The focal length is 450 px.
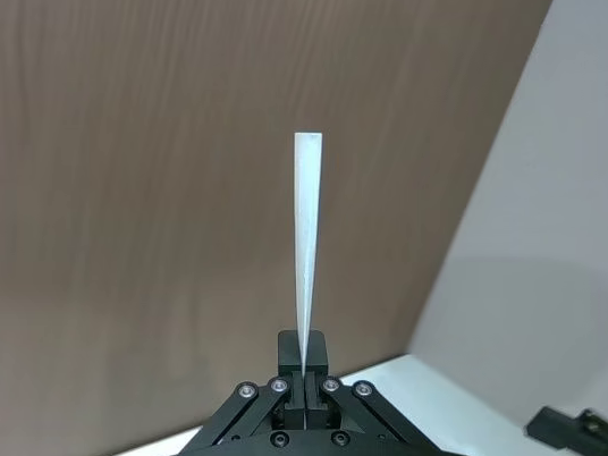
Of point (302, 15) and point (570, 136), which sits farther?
point (570, 136)

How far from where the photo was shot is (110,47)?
0.27 metres

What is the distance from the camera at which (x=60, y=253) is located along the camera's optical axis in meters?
0.30

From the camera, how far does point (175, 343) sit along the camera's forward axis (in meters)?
0.42

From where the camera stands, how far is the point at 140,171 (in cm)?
32.1

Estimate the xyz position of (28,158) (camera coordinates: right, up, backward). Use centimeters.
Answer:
(-16.6, 4.2, -26.2)

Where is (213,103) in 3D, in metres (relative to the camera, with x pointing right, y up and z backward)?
(-0.069, 0.095, -0.343)

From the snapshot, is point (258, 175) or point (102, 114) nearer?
point (102, 114)

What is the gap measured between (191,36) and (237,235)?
0.18m

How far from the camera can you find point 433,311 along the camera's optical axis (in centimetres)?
72.0

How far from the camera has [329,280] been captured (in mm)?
568

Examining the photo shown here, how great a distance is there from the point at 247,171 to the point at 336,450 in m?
0.30

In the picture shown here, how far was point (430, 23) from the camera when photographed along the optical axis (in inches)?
19.24

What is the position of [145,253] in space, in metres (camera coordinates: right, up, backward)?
(-0.128, -0.021, -0.354)

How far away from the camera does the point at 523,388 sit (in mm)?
627

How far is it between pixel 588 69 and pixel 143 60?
0.54m

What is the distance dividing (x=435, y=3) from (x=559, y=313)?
412mm

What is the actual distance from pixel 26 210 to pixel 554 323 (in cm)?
61.4

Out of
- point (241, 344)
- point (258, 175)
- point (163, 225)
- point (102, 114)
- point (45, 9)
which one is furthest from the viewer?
point (241, 344)

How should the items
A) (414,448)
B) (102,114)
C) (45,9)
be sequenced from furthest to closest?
(102,114)
(45,9)
(414,448)

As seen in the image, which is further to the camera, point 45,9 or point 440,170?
point 440,170

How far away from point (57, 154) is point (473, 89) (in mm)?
522

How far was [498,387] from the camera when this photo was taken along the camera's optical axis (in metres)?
0.65
